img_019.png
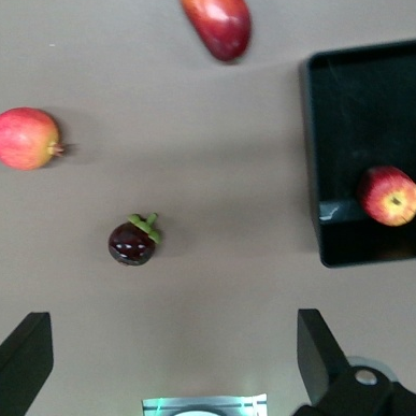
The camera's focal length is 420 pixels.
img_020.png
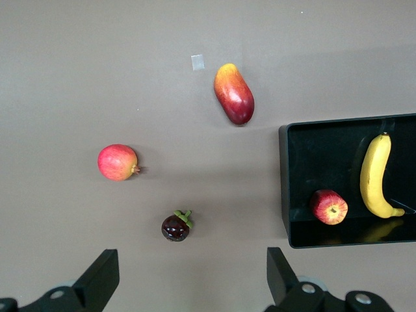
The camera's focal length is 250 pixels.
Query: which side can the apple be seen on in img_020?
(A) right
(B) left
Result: A
